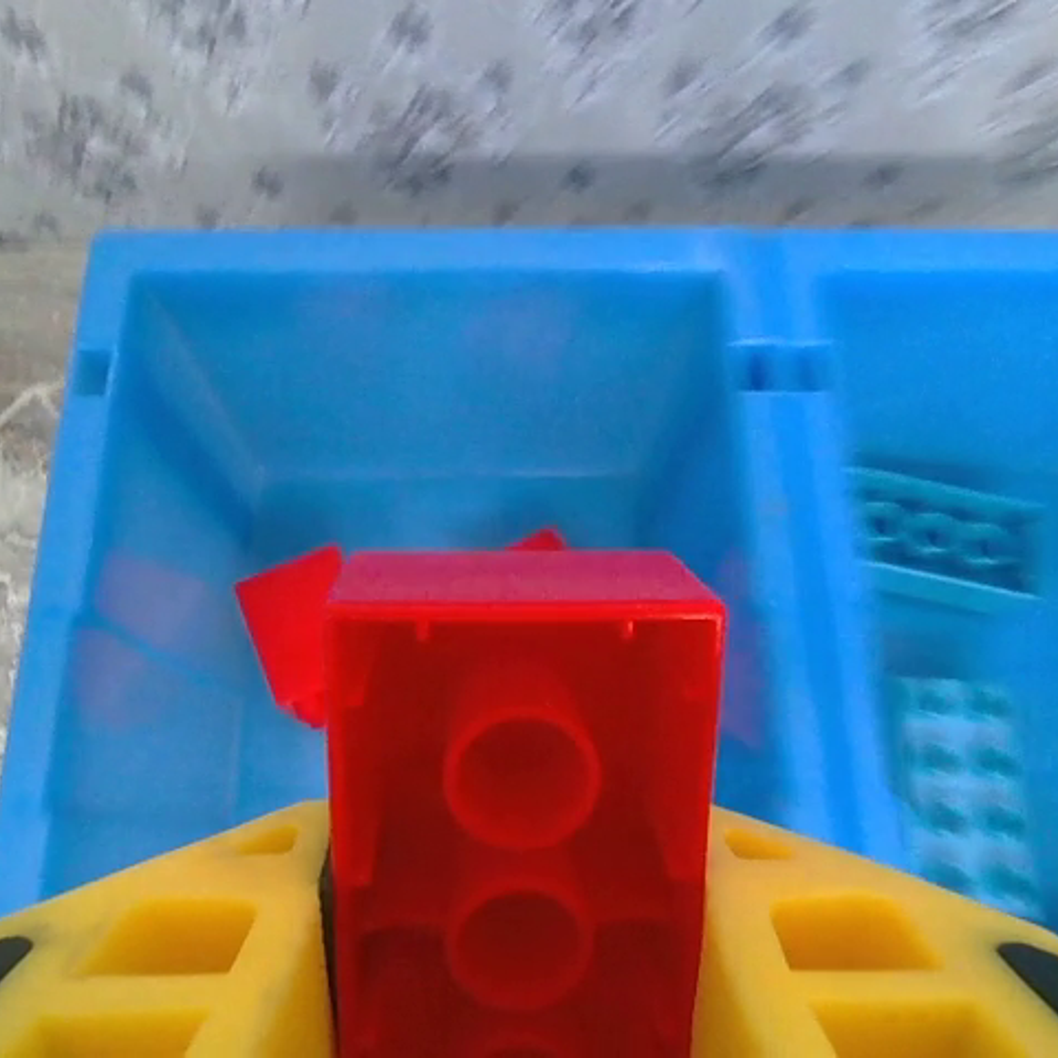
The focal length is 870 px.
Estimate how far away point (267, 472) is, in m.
0.28
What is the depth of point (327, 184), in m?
0.32
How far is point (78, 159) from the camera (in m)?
0.30
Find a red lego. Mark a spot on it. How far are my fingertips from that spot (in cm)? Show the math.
Where the fingertips would meet: at (510, 855), depth: about 9.3 cm
Red lego: at (523, 695), depth: about 6.3 cm
Forward = object depth - fingertip depth = 6.3 - 9.3 = -3.0 cm
Right of the fingertips: about 0.1 cm
Down from the fingertips: about -2.3 cm
Straight-line distance = sqrt(forward^2 + right^2 + down^2) = sqrt((-3.0)^2 + 0.1^2 + (-2.3)^2) = 3.8 cm
